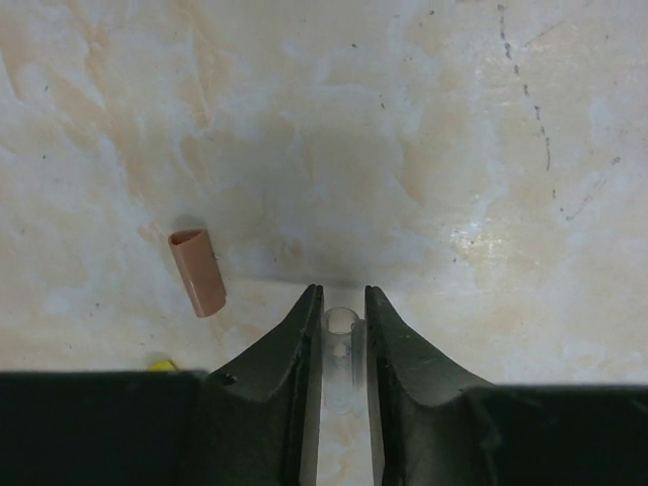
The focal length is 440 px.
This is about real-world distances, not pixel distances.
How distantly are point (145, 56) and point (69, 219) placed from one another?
6.7 cm

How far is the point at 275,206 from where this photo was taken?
147 millimetres

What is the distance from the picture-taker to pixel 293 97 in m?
0.130

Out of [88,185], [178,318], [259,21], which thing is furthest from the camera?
[178,318]

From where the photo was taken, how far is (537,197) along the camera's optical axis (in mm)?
134

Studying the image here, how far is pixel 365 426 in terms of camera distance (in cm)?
19.0

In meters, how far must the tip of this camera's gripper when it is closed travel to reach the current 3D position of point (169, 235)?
0.065

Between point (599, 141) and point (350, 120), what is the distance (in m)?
0.074

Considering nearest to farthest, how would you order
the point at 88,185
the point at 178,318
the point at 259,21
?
the point at 259,21, the point at 88,185, the point at 178,318

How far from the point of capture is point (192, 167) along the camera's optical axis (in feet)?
0.475

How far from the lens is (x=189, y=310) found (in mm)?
172

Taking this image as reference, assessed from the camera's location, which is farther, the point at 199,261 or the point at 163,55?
the point at 199,261

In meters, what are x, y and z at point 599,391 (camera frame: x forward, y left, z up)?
(0.033, -0.022, -0.012)

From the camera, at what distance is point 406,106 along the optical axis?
0.417ft

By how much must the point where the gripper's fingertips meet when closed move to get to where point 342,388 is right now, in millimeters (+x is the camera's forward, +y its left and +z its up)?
(31, 0, -41)

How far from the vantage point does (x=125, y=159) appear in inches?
5.77

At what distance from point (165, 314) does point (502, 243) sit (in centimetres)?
12.9

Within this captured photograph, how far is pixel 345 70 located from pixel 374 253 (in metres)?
0.060

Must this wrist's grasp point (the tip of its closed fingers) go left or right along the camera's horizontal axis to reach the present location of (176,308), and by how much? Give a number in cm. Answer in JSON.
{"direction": "left", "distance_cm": 6.4}

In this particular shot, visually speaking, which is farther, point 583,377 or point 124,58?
point 583,377

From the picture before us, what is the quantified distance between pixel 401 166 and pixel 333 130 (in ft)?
0.078

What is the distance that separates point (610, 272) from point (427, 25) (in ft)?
0.330

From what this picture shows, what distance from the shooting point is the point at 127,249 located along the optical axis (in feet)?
0.535

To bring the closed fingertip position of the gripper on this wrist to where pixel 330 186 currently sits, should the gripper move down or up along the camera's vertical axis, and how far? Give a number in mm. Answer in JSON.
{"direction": "up", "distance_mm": 37}

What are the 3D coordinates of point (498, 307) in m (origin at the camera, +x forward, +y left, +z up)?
(0.153, -0.063, -0.023)

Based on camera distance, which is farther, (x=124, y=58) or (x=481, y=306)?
(x=481, y=306)

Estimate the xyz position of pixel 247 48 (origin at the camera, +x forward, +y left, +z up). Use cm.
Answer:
(12.6, 2.2, 5.6)
